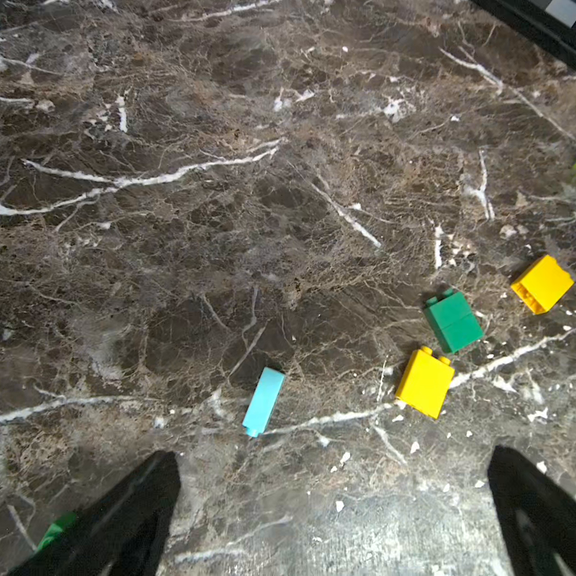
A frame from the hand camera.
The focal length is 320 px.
Edge to edge, the small yellow brick at pixel [428, 375] spans 3.6 cm.
In reality, the small dark green plastic brick at pixel [450, 317] is 3.6 cm wide.
In this image, the depth of the small dark green plastic brick at pixel [450, 317] is roughly 26.4 cm.
